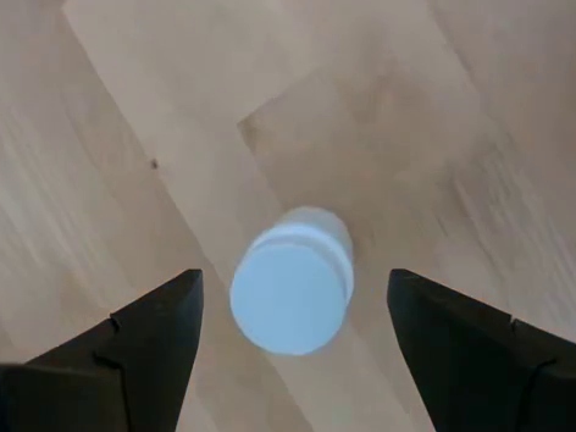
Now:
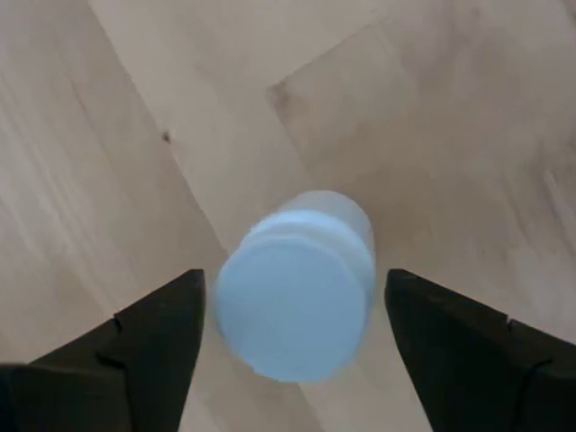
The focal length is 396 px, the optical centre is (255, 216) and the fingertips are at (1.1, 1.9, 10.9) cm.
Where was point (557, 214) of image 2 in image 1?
[468, 215]
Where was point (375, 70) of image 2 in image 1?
[321, 107]
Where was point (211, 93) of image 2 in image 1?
[191, 127]
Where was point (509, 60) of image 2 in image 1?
[422, 99]
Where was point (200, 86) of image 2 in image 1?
[182, 122]
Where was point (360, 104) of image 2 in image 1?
[312, 134]
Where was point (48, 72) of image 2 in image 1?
[52, 113]
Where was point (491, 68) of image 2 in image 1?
[409, 105]
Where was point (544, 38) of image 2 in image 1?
[446, 83]
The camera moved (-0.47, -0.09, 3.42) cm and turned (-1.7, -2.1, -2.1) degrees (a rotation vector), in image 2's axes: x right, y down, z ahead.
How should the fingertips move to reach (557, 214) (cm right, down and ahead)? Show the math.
Match in image 1: (468, 215)
Lens distortion: small
Without the rotation = (468, 215) rotated by (1.7, 2.1, 2.1) degrees = (487, 211)
Parallax in x = 487 - 557 = -70 px
Pixels from centre = 487 - 255 = 232 px
Depth = (focal length · move right - pixels from centre · move ahead) / parallax = (396 · (-0.47) - 232 · 3.42) / (-70) = (-186.12 - 793.44) / (-70) = -979.56 / (-70) = 14.0 cm
Right of the camera = (x - centre x) · depth / focal length = (557 - 255) · 14.0 / 396 = 10.7 cm
Down from the camera = (y - centre y) · depth / focal length = (214 - 216) · 14.0 / 396 = -0.1 cm
Offset = (right, down, depth) - fingertips = (10.7, -0.1, 14.0) - (1.1, 1.9, 10.9) = (9.6, -2.0, 3.1) cm
Is that point where the fingertips would close? no
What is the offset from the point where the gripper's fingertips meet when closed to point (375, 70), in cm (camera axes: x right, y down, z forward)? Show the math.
Match in image 1: (321, 107)
Lens distortion: small
Without the rotation = (321, 107) rotated by (1.7, 2.1, 2.1) degrees = (341, 96)
Parallax in x = 341 - 375 = -34 px
Pixels from centre = 341 - 255 = 86 px
Depth = (focal length · move right - pixels from centre · move ahead) / parallax = (396 · (-0.47) - 86 · 3.42) / (-34) = (-186.12 - 294.12) / (-34) = -480.24 / (-34) = 14.1 cm
Right of the camera = (x - centre x) · depth / focal length = (375 - 255) · 14.1 / 396 = 4.3 cm
Down from the camera = (y - centre y) · depth / focal length = (70 - 216) · 14.1 / 396 = -5.2 cm
Offset = (right, down, depth) - fingertips = (4.3, -5.2, 14.1) - (1.1, 1.9, 10.9) = (3.2, -7.1, 3.2) cm
Is that point where the fingertips would close? no
